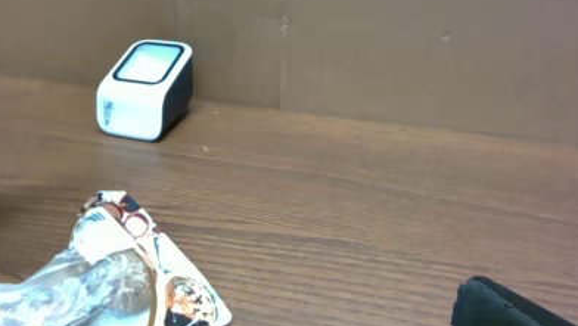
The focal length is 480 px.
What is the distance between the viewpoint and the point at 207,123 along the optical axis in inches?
23.95

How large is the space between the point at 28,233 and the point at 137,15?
0.37 m

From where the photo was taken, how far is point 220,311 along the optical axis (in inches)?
12.94

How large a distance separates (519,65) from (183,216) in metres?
0.41

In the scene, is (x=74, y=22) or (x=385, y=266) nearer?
(x=385, y=266)

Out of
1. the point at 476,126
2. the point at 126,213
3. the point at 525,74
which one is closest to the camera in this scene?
the point at 126,213

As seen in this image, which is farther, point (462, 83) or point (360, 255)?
point (462, 83)

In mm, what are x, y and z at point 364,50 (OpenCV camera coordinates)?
(92, -139, 598)

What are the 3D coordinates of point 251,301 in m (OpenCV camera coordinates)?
(-0.028, 0.098, 0.350)

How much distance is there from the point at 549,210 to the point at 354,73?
0.26 metres

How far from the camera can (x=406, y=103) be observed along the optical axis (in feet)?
2.03

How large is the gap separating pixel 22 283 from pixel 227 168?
0.24 meters

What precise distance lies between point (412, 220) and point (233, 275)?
17.4cm

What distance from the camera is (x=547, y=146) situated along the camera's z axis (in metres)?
0.59

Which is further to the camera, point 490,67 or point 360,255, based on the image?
point 490,67

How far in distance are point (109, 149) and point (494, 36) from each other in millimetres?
456

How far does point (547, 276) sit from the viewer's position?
0.40m

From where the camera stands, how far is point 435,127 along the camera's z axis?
62.5cm

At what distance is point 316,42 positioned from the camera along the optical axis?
1.988 feet

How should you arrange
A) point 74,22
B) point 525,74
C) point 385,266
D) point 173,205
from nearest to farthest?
point 385,266, point 173,205, point 525,74, point 74,22

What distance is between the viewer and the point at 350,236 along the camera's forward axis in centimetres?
42.2

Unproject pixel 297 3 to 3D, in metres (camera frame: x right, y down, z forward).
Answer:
(0.010, -0.199, 0.589)

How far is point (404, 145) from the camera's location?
57.9 cm
